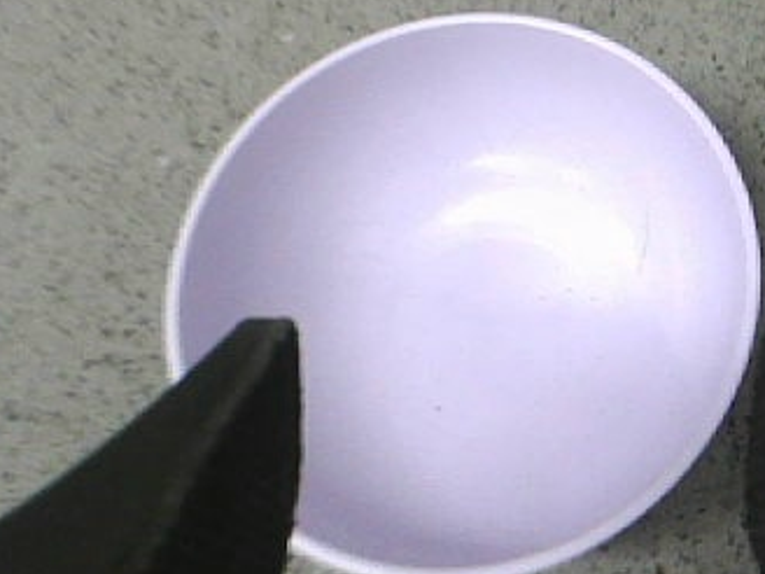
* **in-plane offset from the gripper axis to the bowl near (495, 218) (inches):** left 0.3, down 2.7
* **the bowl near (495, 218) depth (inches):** 12.4
